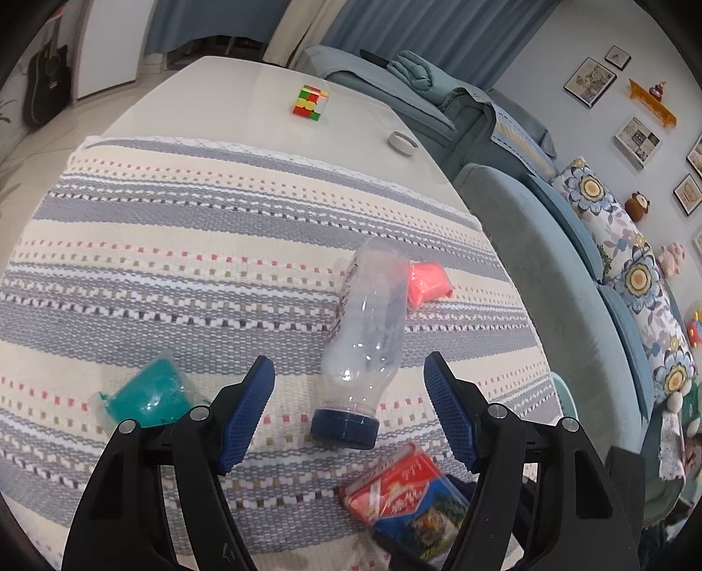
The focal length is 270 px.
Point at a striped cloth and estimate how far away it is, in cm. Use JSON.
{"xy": [176, 246], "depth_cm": 18.5}
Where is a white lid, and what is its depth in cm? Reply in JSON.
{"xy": [402, 142], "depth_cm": 52.2}
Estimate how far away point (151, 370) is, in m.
0.114
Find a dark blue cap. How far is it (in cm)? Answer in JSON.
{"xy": [345, 428], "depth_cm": 13.3}
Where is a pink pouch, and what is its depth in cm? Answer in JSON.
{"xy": [427, 283], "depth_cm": 26.1}
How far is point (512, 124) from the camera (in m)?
0.903
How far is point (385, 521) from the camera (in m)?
0.121
